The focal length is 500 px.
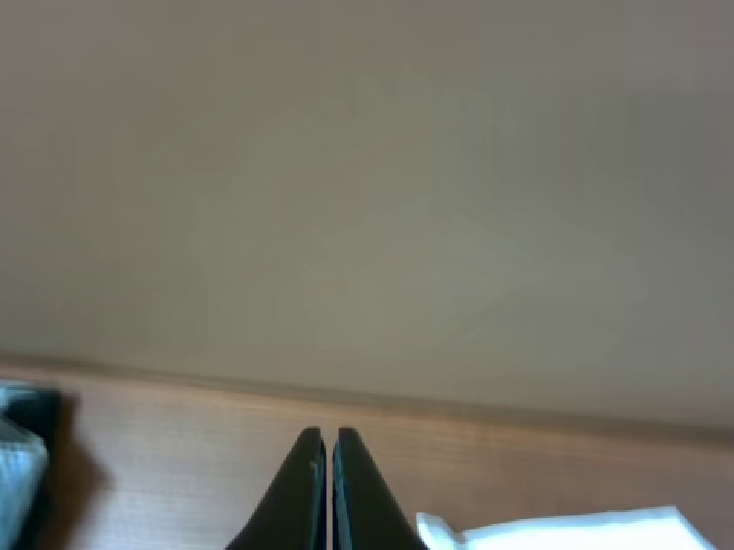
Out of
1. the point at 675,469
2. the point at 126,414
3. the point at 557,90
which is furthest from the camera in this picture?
the point at 126,414

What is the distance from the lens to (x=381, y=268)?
0.262 metres

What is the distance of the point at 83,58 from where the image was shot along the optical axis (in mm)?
203

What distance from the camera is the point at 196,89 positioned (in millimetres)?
205

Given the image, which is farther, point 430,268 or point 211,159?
point 430,268

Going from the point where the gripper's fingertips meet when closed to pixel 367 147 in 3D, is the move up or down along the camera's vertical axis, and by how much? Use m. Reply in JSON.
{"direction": "up", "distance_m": 0.088}

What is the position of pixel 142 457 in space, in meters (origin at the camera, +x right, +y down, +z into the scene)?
(-0.162, 0.132, 0.347)

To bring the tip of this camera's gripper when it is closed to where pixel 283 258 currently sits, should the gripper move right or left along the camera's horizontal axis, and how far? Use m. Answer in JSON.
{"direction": "left", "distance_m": 0.038}

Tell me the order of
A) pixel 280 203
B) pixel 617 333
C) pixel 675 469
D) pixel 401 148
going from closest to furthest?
pixel 401 148
pixel 280 203
pixel 617 333
pixel 675 469

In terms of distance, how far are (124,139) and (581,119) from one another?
0.655ft

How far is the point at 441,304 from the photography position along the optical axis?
278mm

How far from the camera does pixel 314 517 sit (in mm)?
63

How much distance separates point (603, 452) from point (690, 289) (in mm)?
146

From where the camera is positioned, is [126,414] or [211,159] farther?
[126,414]

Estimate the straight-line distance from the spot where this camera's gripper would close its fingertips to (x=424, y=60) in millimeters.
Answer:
146

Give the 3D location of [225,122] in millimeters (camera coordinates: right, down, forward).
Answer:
(-62, -67, 214)

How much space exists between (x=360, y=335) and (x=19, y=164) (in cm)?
21.3

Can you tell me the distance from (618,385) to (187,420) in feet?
0.969

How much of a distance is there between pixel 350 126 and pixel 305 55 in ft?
0.109

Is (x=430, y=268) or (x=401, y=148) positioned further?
(x=430, y=268)

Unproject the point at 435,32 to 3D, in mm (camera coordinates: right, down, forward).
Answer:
(24, -85, 176)

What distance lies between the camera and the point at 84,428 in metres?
0.361

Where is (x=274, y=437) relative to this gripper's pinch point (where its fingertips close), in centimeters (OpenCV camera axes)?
(-6.0, 8.3, 25.8)

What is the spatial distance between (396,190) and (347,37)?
0.069m

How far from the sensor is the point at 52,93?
8.57 inches

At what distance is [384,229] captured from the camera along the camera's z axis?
24.2 centimetres

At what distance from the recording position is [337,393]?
369 millimetres
